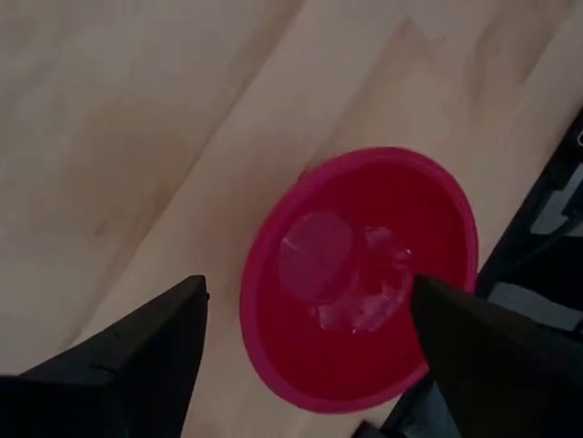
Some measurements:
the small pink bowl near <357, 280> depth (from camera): 20.9 centimeters
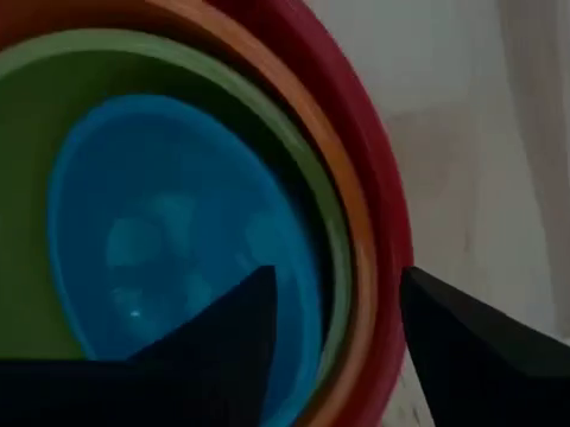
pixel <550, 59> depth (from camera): 19.3 centimeters
